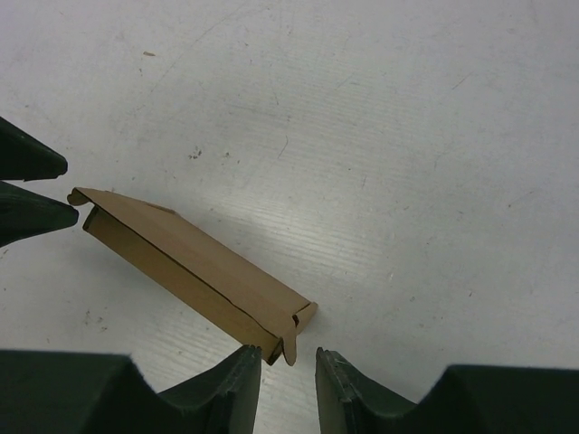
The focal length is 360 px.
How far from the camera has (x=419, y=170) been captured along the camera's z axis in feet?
0.84

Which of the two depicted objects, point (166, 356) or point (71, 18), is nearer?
point (166, 356)

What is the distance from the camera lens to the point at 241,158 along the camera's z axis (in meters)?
0.28

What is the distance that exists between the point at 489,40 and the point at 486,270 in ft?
0.58

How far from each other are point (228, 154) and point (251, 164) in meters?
0.02

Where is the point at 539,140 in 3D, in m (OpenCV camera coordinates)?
(0.177, -0.053, 0.247)

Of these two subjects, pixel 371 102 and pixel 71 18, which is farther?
pixel 71 18

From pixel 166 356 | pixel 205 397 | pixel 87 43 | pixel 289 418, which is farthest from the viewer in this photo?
pixel 87 43

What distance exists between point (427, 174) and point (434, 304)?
9.1 centimetres

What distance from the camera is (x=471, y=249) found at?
23.9 cm

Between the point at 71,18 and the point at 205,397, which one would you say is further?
the point at 71,18

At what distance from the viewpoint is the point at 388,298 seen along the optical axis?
239mm

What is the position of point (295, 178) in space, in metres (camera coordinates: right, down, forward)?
(0.006, -0.028, 0.267)

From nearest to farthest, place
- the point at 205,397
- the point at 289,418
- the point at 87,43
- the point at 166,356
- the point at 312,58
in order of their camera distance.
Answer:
1. the point at 205,397
2. the point at 289,418
3. the point at 166,356
4. the point at 312,58
5. the point at 87,43

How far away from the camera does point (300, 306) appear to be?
22.7 cm

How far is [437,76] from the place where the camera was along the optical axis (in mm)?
268

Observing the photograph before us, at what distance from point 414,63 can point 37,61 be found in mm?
337

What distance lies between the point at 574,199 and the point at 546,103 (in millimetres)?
72

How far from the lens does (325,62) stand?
0.28m

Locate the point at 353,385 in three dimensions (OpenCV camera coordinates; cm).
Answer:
(1.7, 4.4, 9.2)

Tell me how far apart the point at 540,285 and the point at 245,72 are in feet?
0.87

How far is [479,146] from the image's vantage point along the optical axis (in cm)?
25.3

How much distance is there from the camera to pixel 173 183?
0.28 m
